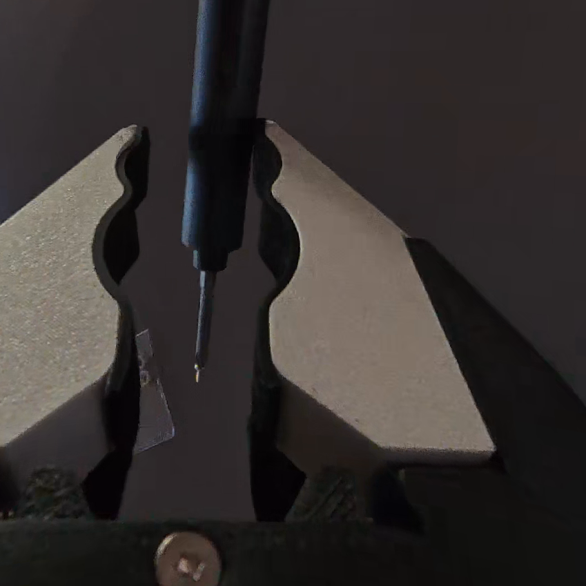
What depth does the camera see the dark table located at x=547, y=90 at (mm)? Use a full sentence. The camera is separated from the dark table located at x=547, y=90 by 169 millimetres.
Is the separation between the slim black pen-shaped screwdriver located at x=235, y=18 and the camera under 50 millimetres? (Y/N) N.
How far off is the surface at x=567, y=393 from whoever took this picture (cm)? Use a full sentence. The range from the camera to the surface at x=567, y=393 is 7.9 centimetres.
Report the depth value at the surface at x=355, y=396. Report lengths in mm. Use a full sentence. From the viewpoint of this photo, the surface at x=355, y=396 is 75 millimetres away.
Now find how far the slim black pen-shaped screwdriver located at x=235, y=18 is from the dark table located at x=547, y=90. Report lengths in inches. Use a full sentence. A straight line from the dark table located at x=547, y=90 to the slim black pen-shaped screwdriver located at x=235, y=18 would be 4.1 inches long.
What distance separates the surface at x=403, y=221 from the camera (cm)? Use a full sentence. The surface at x=403, y=221 lies at roughly 18.3 centimetres from the camera.
